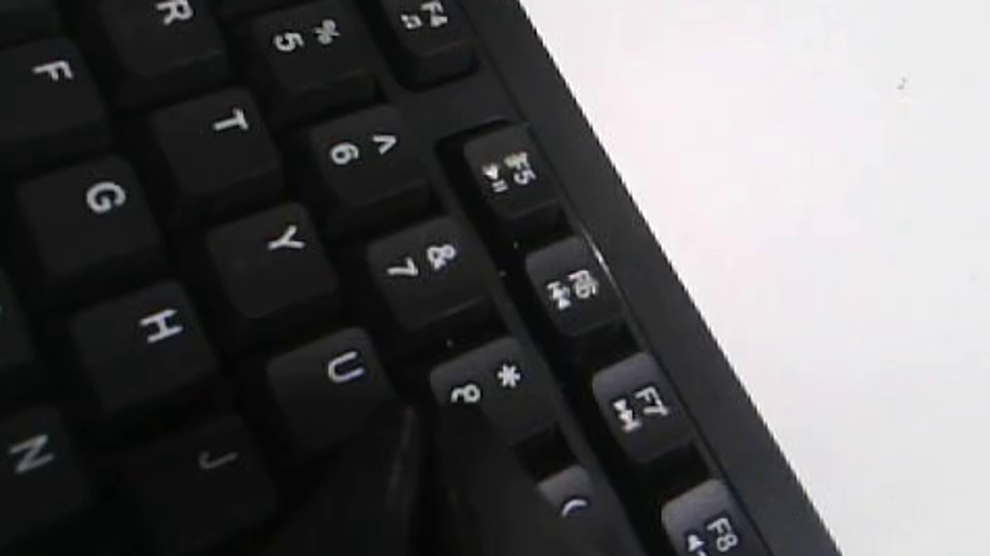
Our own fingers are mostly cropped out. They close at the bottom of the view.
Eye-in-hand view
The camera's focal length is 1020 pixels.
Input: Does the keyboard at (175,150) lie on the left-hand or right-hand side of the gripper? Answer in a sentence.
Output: In the photo, the keyboard is found to the left of the gripper.
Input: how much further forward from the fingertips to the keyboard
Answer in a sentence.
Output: Along the gripper's pointing direction, the keyboard lies ahead of the fingertips by 3.2 centimetres.
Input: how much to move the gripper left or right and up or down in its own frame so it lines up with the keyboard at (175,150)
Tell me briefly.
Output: You'd move 3.3 centimetres to the left and 3.7 centimetres up.
